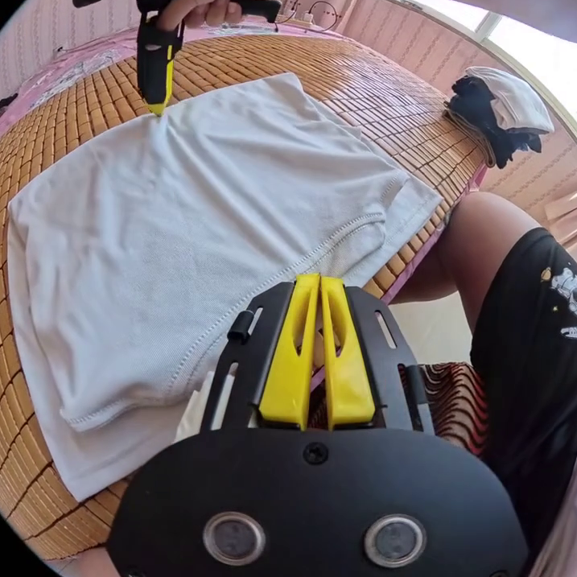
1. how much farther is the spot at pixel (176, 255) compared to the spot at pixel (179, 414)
0.038 m
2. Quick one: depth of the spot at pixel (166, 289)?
0.170 m
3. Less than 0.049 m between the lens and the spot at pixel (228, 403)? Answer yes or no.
No
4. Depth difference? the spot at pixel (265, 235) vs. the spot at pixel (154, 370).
0.060 m
